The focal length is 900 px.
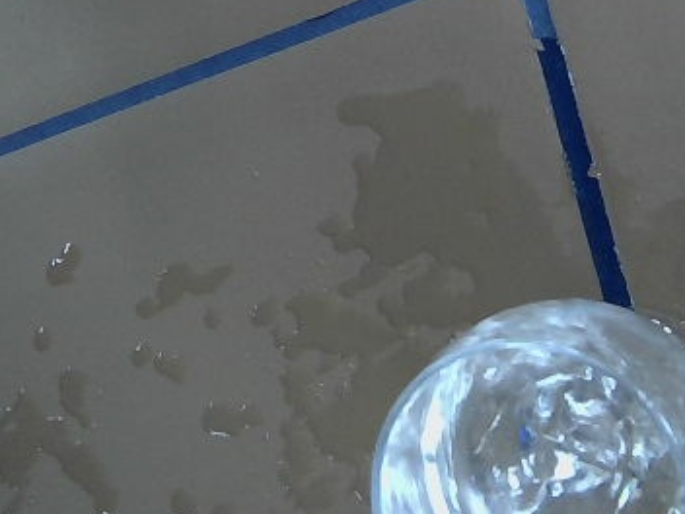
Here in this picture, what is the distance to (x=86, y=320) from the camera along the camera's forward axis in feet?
1.509

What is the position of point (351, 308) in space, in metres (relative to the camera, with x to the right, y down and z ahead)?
(0.004, 0.023, 0.402)

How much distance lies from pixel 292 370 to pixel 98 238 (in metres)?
0.128

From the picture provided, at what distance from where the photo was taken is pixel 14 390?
47.5 cm

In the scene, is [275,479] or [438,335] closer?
[438,335]

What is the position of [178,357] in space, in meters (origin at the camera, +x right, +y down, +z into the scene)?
(-0.078, 0.047, 0.437)

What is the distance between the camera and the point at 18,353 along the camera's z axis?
476 mm

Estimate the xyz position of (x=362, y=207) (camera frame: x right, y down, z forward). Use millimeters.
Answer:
(9, -22, 403)

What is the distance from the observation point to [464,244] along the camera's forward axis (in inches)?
15.06

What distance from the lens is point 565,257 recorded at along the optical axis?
0.365 meters

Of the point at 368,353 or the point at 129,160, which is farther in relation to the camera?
the point at 129,160

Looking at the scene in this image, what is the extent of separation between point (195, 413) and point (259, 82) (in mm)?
159

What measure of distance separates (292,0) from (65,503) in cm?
27.0

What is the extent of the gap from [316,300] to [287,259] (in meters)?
0.024

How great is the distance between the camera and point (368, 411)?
396 mm

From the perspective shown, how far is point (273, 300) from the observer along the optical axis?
0.418 m

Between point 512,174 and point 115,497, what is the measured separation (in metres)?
0.245

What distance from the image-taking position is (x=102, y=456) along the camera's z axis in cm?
45.1

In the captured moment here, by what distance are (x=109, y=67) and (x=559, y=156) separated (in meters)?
0.238

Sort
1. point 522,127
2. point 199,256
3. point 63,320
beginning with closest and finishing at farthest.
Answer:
1. point 522,127
2. point 199,256
3. point 63,320

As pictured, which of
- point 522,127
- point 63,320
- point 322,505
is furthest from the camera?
point 63,320

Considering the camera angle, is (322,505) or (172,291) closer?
(322,505)

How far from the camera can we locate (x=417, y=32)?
396 millimetres
